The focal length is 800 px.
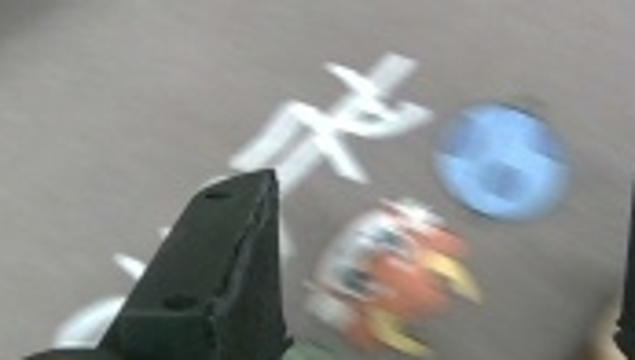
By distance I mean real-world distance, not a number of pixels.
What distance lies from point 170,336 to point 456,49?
0.083 m

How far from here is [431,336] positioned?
11.8 centimetres

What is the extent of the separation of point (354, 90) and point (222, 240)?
0.056 m

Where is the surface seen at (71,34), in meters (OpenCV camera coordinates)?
(-0.042, -0.025, 0.140)

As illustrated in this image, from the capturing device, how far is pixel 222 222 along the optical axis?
88 mm

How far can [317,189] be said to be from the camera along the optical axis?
127mm

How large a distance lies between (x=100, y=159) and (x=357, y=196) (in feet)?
0.136

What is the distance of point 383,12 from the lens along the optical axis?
0.138 metres

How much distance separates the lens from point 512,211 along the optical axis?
12.4cm

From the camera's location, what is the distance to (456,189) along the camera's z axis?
12.5 cm

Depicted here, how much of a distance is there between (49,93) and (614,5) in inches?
3.87

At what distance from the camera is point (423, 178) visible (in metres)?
0.127

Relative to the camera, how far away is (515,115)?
13.0 cm

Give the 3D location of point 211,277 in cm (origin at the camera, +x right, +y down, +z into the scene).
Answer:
(-1.0, 0.9, 7.7)

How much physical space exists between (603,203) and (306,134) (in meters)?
0.049

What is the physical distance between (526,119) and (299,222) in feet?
0.134

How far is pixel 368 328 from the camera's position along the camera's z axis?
119mm

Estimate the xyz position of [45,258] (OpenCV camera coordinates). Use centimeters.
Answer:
(-4.1, 1.2, 12.6)
